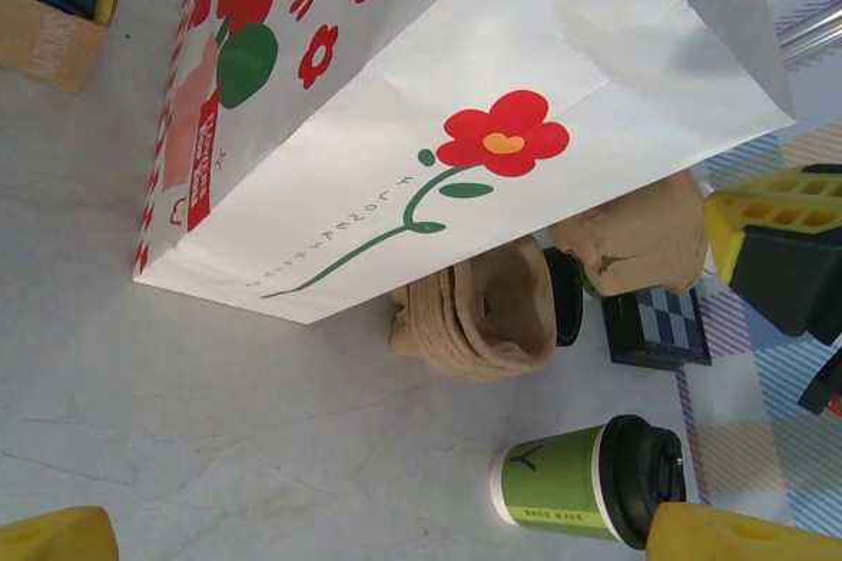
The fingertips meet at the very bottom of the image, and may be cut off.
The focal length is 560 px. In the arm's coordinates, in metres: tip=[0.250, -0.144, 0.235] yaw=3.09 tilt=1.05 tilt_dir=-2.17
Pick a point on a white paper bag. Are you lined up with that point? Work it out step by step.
White paper bag: at (370, 130)
Spot straight below the gripper: (46, 542)
Offset right in the picture ≈ 0.028 m
Offset up in the picture ≈ 0.121 m
Picture right, in the arm's axes = (cos(yaw), sin(yaw)) = (cos(3.09), sin(3.09)) = (-0.999, 0.052)
Picture up, in the arm's axes = (-sin(yaw), cos(yaw)) = (-0.052, -0.999)
Move = offset right × picture right + offset up × picture up = 0.028 × (-0.999, 0.052) + 0.121 × (-0.052, -0.999) = (-0.034, -0.119) m
Goal = tip + move = (0.250, -0.144) + (-0.034, -0.119) = (0.216, -0.263) m
Length of the move = √((-0.034)² + (-0.119)²) = 0.124 m
Lined up (within 0.02 m)? 0.124 ≥ 0.02, so no
